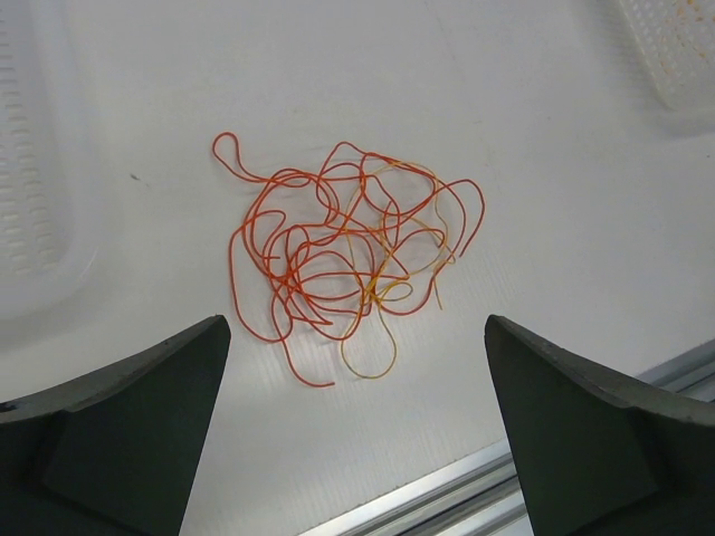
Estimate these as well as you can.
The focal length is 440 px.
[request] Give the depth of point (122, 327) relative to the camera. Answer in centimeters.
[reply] ~29.6 cm
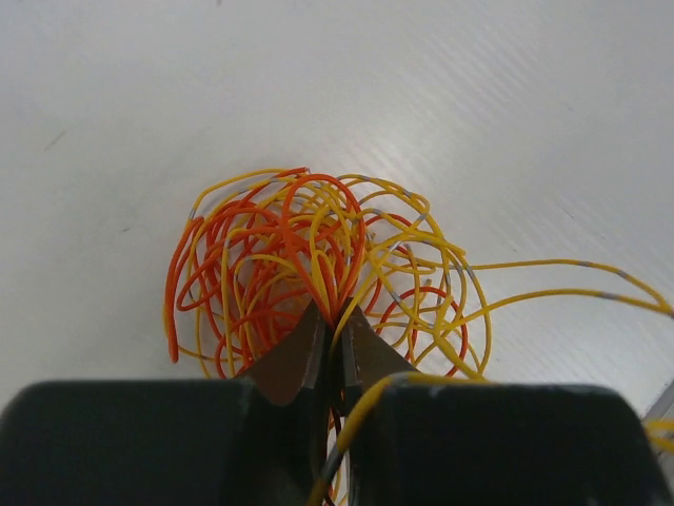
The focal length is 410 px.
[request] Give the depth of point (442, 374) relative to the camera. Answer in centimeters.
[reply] ~17.1 cm
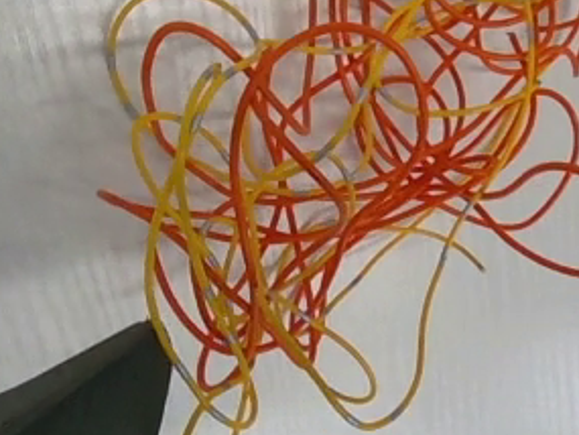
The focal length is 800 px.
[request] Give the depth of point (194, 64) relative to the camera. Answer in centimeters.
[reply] ~20.6 cm
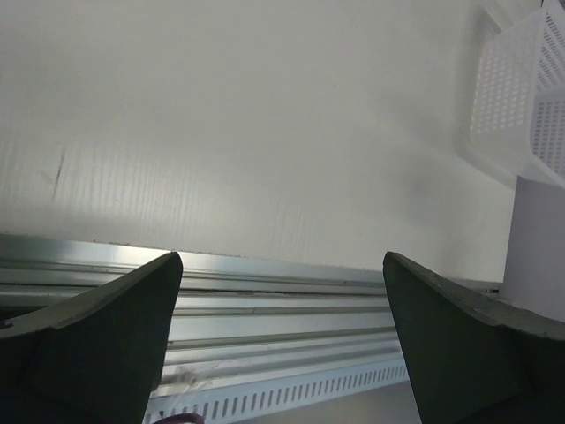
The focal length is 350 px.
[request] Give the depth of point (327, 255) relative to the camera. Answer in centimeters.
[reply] ~42.1 cm
